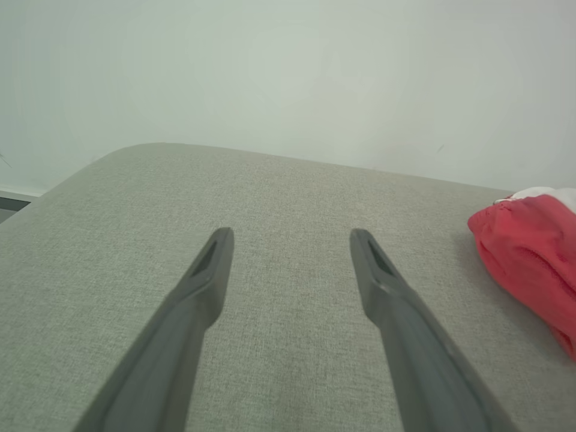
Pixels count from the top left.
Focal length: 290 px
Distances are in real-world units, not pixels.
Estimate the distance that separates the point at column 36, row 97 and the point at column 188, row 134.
roughly 343 millimetres
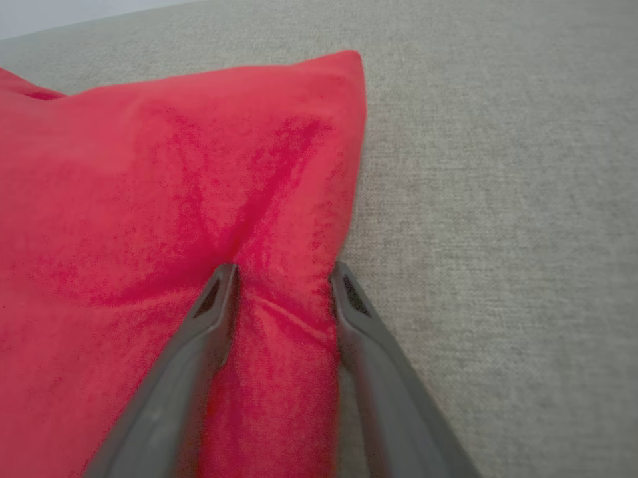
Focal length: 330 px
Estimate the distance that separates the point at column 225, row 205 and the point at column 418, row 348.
roughly 73 millimetres
